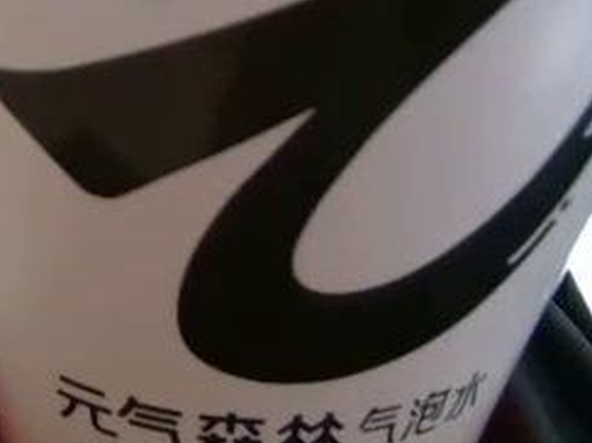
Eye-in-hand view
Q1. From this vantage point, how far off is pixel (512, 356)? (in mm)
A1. 81 mm.

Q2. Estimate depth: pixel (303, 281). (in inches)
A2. 2.4 in.

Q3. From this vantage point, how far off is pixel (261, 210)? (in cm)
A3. 5.8 cm.

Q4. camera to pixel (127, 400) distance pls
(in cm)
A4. 7.0 cm.

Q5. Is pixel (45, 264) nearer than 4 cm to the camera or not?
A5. No.

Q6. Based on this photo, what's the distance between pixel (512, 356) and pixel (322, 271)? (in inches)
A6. 1.1 in.

